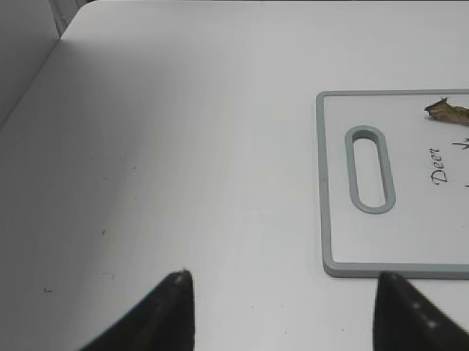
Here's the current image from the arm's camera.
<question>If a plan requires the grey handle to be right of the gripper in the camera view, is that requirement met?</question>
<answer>Yes.</answer>
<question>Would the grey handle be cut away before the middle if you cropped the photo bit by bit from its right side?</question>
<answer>Yes.</answer>
